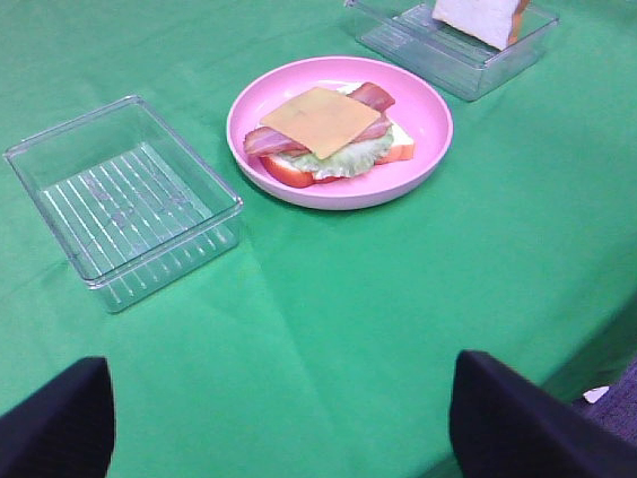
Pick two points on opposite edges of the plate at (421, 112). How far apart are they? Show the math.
Actual span ≈ 20.6 cm
Edge pixels: (227, 133), (452, 133)
Span in pixels = 452 - 227 = 225 px
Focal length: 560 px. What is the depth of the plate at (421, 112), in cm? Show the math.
Depth = focal length * actual span / span in pixels = 560 * 20.6 / 225 = 51.3 cm
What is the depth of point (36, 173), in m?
0.521
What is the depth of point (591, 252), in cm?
45.0
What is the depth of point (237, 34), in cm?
69.6
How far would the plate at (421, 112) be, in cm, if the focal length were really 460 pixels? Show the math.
Depth = focal length * actual span / span in pixels = 460 * 20.6 / 225 = 42.1 cm
